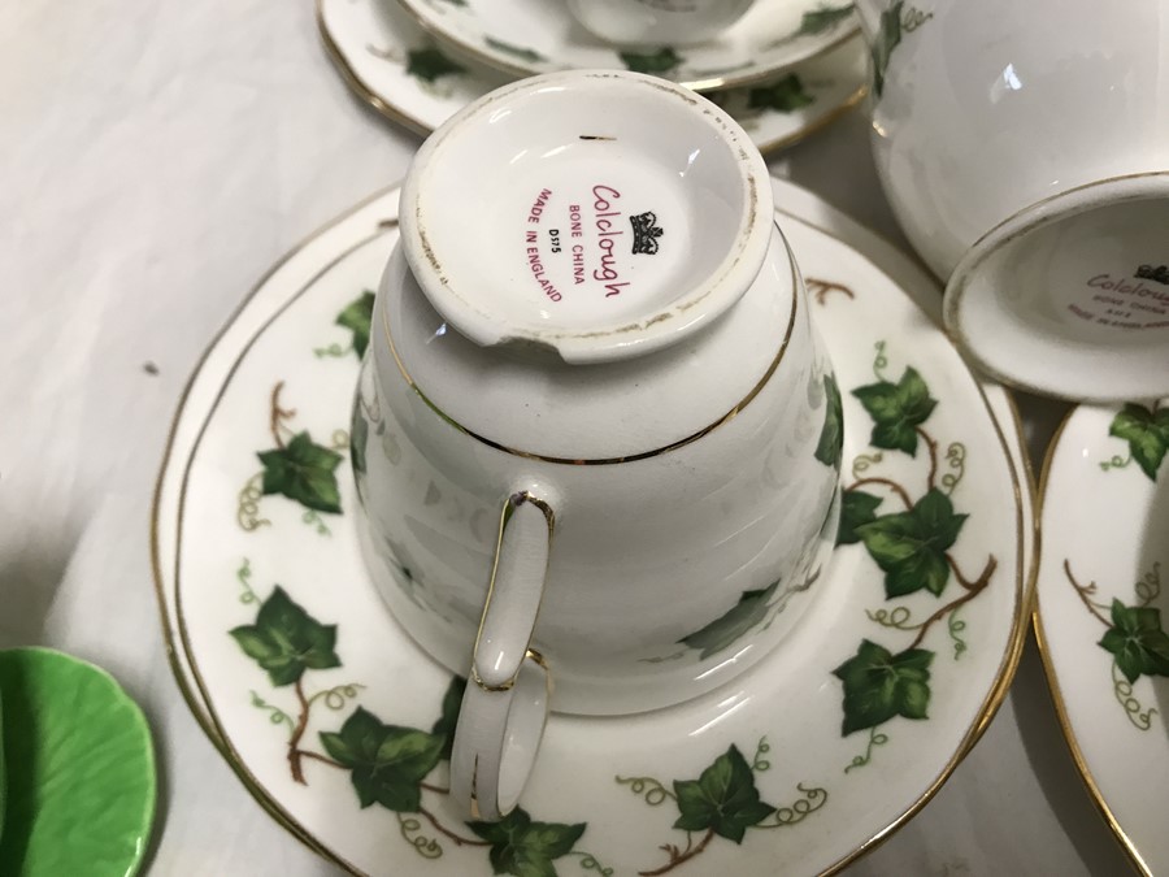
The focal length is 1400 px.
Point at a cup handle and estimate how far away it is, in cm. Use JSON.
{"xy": [505, 669], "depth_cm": 18.2}
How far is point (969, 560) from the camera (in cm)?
24.3
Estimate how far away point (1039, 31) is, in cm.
22.7
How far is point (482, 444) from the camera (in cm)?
19.3
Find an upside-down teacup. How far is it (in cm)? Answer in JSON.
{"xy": [592, 411], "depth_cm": 18.9}
